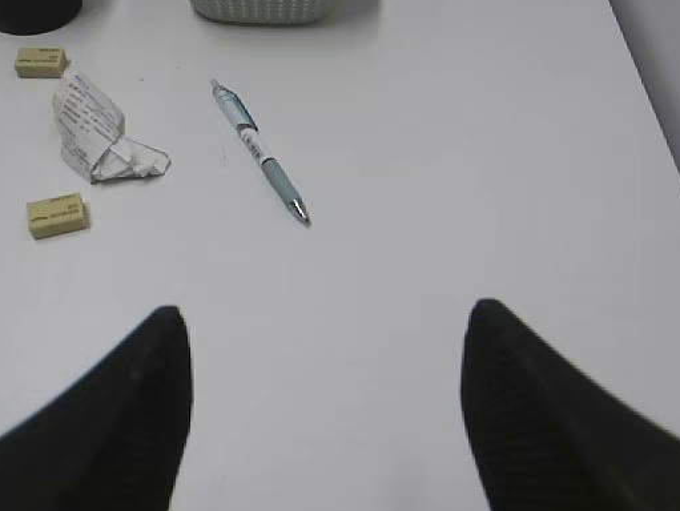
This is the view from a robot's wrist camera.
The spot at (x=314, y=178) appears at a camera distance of 44.2 cm.
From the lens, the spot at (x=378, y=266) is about 40.6 cm away.
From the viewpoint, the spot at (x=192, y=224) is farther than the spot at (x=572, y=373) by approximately 31.9 cm.
